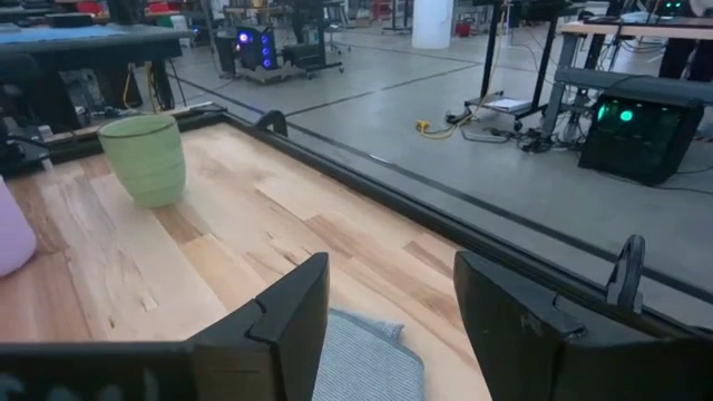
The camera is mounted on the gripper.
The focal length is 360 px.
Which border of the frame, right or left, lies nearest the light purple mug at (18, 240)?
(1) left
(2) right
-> (1)
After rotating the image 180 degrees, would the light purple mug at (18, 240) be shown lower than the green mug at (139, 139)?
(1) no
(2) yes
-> (1)
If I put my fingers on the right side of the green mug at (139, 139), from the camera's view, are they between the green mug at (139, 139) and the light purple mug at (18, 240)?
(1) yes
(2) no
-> (2)
